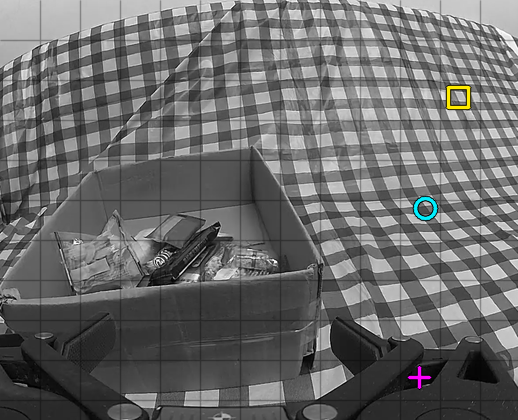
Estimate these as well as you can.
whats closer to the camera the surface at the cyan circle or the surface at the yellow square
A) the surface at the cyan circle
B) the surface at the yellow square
A

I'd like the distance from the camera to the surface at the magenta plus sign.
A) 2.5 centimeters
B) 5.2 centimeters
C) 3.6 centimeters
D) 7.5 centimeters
D

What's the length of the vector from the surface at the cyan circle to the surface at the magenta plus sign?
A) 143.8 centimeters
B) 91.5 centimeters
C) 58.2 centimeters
C

